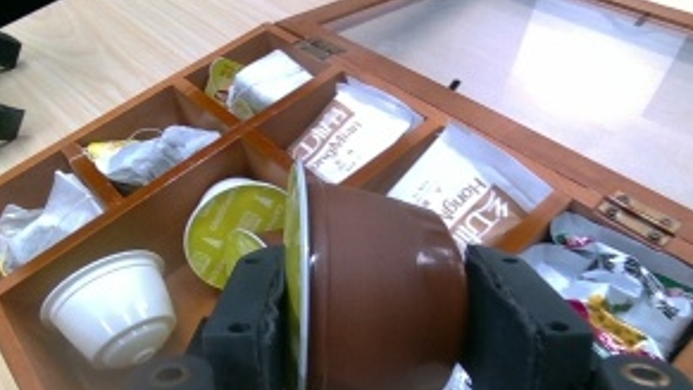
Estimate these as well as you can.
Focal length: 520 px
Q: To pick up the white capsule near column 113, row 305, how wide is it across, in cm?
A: Looks like 4.5 cm.
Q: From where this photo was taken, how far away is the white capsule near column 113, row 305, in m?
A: Maybe 0.202 m.
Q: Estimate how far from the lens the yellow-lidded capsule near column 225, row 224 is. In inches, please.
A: About 8.7 in from the camera.
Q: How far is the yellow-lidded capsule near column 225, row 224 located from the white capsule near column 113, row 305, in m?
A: Around 0.055 m.
